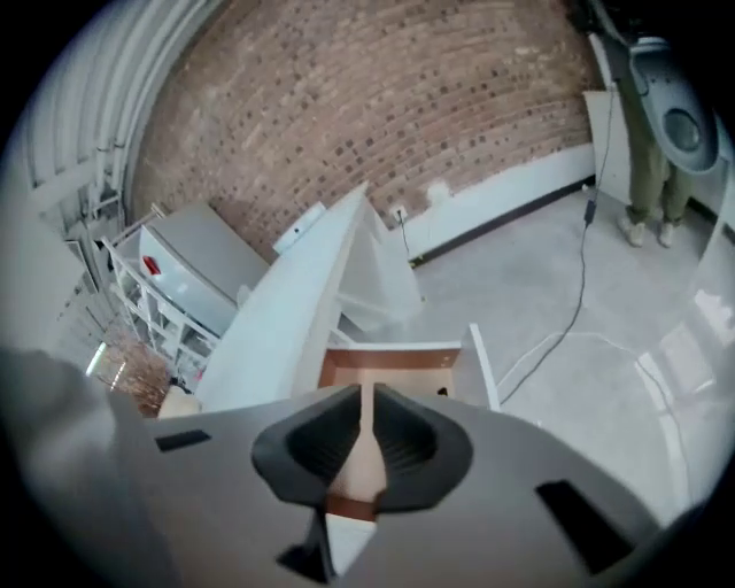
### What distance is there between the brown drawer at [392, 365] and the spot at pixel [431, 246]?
45.1 inches

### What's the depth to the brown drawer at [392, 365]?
15.5 inches

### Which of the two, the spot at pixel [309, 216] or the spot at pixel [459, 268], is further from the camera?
the spot at pixel [459, 268]

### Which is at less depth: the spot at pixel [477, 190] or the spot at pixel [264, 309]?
the spot at pixel [264, 309]

